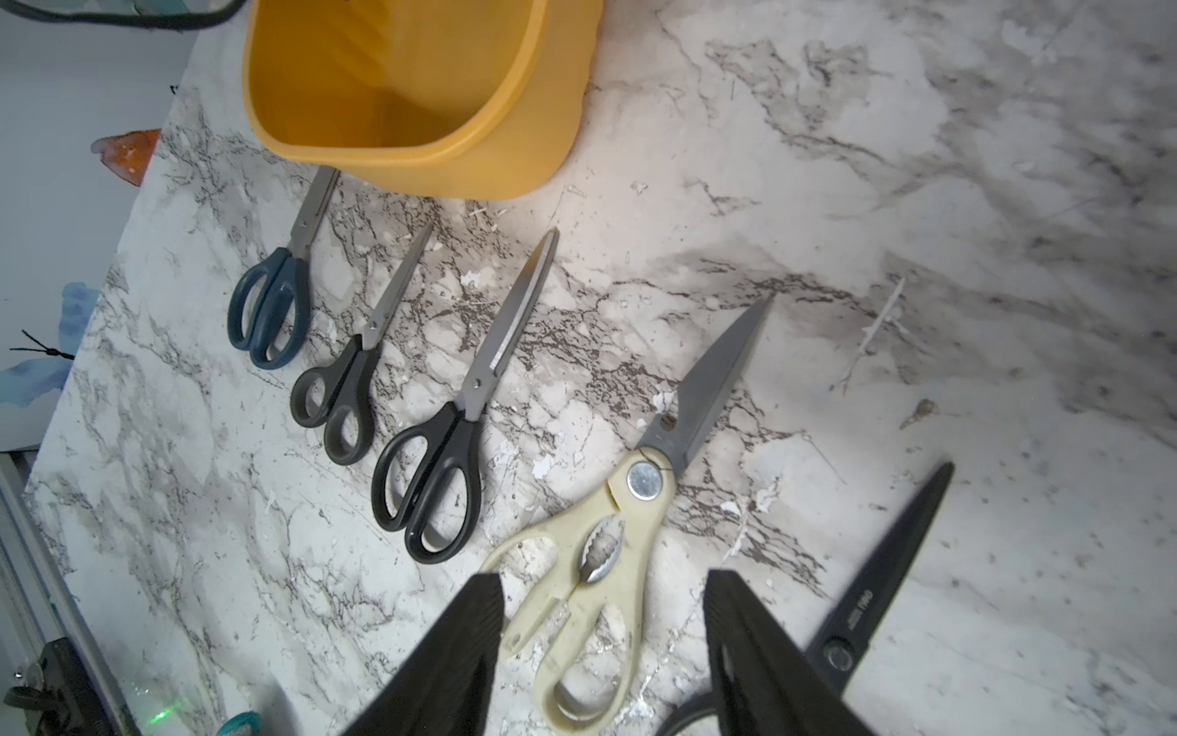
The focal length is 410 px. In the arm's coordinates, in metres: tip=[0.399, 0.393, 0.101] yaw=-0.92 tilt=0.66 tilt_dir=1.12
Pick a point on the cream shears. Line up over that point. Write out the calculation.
Cream shears: at (643, 480)
Spot straight below the gripper: (652, 523)
Offset right in the image ≈ -0.004 m
Offset up in the image ≈ 0.017 m
Image right, in the arm's axes = (cos(yaw), sin(yaw)) = (cos(-0.92), sin(-0.92)) = (0.606, -0.796)
Image up, in the arm's axes = (-sin(yaw), cos(yaw)) = (0.796, 0.606)
Move = offset right × image right + offset up × image up = -0.004 × (0.606, -0.796) + 0.017 × (0.796, 0.606) = (0.011, 0.013) m
New position = tip + move = (0.399, 0.393) + (0.011, 0.013) = (0.410, 0.406) m
Length of the move = √(0.011² + 0.013²) = 0.017 m
Already lined up (within 0.02 m)? 0.017 < 0.02, so yes
